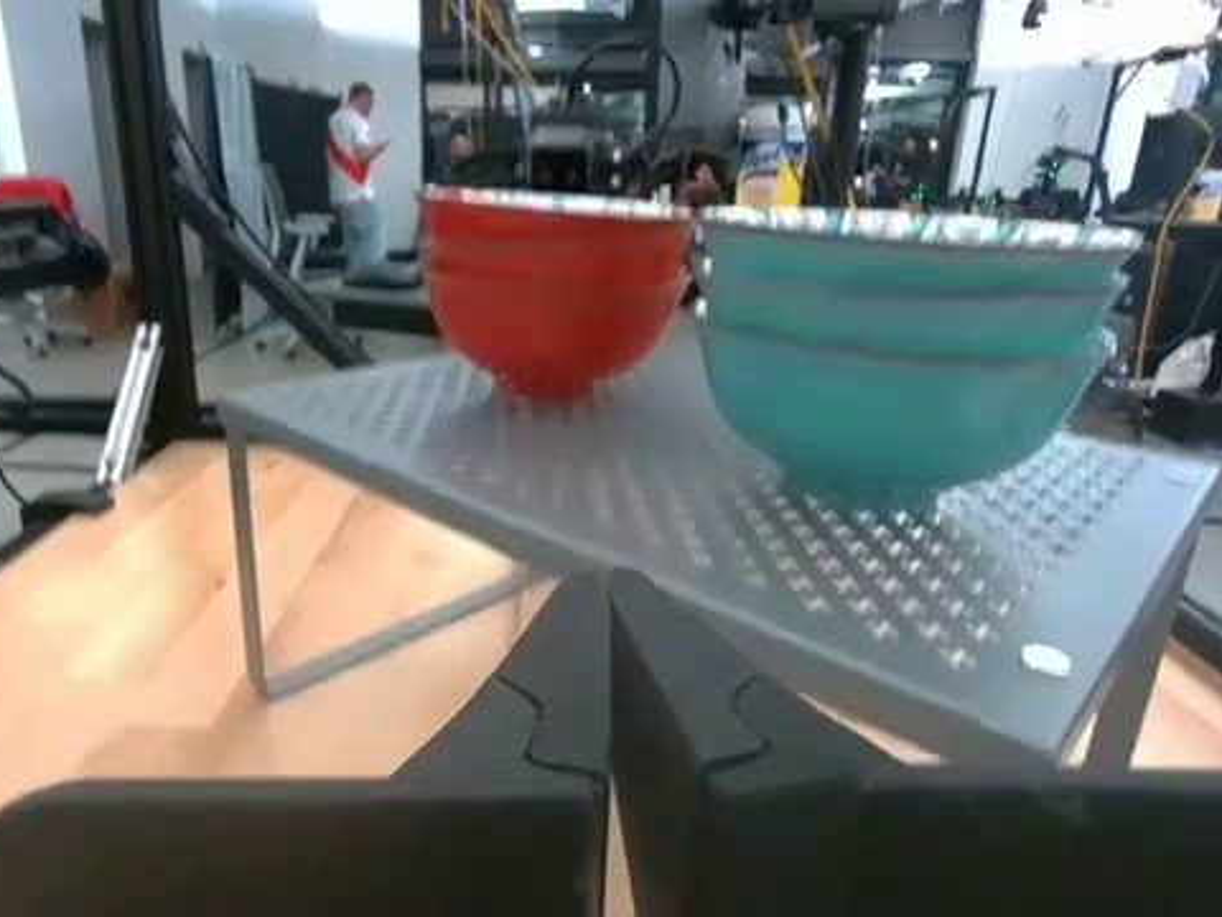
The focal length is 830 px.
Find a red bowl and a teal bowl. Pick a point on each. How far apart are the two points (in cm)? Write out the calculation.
Red bowl: at (551, 332), depth: about 31.8 cm
Teal bowl: at (892, 250), depth: about 19.1 cm
Difference across the image: about 7.5 cm
Depth difference = 31.8 - 19.1 = 12.7 cm
Total distance = sqrt(difference across the image^2 + depth difference^2) = sqrt(7.5^2 + 12.7^2) = 14.7 cm
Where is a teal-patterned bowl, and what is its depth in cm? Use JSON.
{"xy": [943, 322], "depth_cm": 19.1}
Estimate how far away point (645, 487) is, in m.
0.263
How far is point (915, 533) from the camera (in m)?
0.234
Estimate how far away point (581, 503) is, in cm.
25.1
